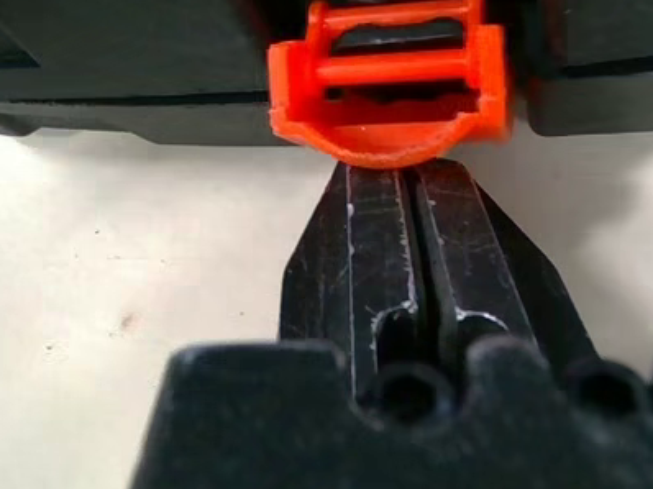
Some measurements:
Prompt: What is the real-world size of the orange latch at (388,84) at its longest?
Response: My estimate is 2.8 cm.

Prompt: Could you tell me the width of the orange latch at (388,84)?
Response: Probably around 2.0 cm.

